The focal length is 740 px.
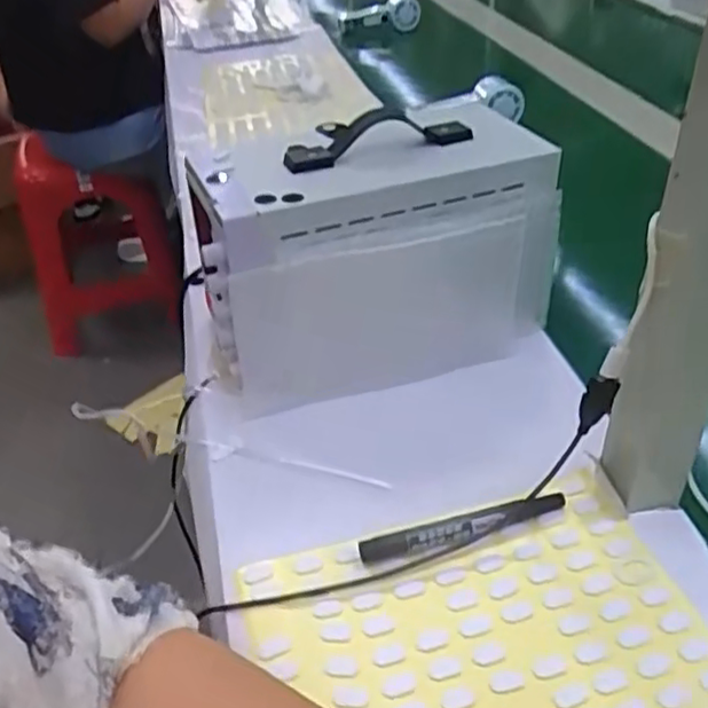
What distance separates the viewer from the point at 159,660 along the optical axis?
1.103 feet

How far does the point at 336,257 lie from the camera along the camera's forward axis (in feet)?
1.623

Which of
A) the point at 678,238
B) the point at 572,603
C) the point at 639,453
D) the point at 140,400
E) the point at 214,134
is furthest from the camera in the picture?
the point at 140,400

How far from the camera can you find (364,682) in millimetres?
385

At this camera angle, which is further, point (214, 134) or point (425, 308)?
point (214, 134)

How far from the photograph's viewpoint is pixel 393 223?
1.738ft

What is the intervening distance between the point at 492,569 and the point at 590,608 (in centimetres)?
5.8

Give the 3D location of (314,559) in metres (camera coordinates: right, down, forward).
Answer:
(-0.024, 0.123, 0.441)

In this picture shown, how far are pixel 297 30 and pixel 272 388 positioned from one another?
106.7 centimetres

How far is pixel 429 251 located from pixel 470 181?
0.065 m

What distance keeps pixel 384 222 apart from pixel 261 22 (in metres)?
1.162

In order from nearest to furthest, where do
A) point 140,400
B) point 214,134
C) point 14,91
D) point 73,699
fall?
point 73,699
point 214,134
point 140,400
point 14,91

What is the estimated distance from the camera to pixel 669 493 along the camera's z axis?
0.464 m

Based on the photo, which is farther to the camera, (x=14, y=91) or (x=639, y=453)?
(x=14, y=91)

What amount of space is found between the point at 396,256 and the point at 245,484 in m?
0.192

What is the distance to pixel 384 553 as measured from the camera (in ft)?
1.446

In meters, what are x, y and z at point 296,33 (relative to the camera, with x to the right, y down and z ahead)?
(-0.110, -0.611, 1.414)

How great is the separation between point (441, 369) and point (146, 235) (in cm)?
134.9

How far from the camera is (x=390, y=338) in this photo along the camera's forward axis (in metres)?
0.550

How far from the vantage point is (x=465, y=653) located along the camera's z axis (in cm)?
39.5

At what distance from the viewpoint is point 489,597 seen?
0.422 meters

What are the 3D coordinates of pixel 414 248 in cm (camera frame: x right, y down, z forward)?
(4.1, -7.2, 50.4)

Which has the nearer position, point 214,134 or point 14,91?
point 214,134
